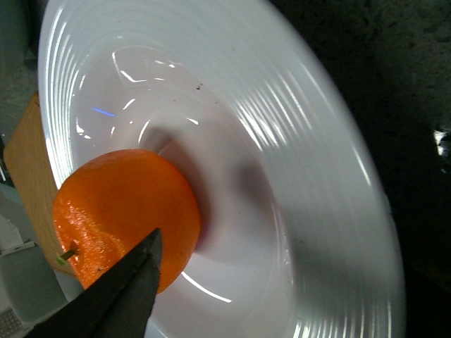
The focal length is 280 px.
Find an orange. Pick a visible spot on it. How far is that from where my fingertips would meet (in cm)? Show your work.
Where the fingertips would meet: at (247, 235), depth ≈ 10.0 cm
Orange: at (127, 193), depth ≈ 11.8 cm
Forward = object depth - fingertip depth = 11.8 - 10.0 = 1.8 cm
Right of the fingertips ≈ -4.9 cm
Down from the fingertips ≈ -1.4 cm
Distance = sqrt(forward^2 + right^2 + down^2) = sqrt(1.8^2 + (-4.9)^2 + (-1.4)^2) = 5.4 cm
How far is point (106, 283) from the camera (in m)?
0.07
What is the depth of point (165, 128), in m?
0.14
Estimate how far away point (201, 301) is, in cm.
16.1
